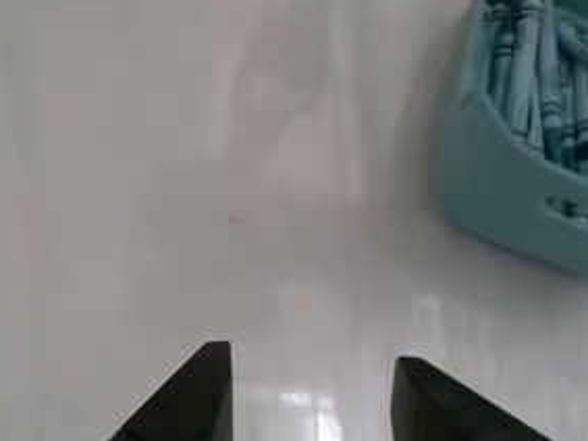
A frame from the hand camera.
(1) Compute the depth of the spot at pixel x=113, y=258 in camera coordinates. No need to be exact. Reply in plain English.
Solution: The z-distance from the camera to the spot at pixel x=113, y=258 is 22 centimeters.
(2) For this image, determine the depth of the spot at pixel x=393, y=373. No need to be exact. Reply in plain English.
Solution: Seen from the camera, the spot at pixel x=393, y=373 lies at a depth of 10 centimeters.
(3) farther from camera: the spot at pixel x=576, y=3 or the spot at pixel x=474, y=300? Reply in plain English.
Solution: Of the pair the spot at pixel x=576, y=3 and the spot at pixel x=474, y=300, the one farther out is the spot at pixel x=576, y=3.
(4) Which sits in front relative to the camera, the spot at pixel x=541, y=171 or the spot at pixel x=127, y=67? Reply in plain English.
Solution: Out of the spot at pixel x=541, y=171 and the spot at pixel x=127, y=67, closest to the camera is the spot at pixel x=541, y=171.
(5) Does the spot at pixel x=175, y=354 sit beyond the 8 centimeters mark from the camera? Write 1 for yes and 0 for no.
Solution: 1
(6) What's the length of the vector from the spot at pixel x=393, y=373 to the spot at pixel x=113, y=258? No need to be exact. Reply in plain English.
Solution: The spot at pixel x=113, y=258 lies at a distance from the spot at pixel x=393, y=373 of about 14 centimeters.
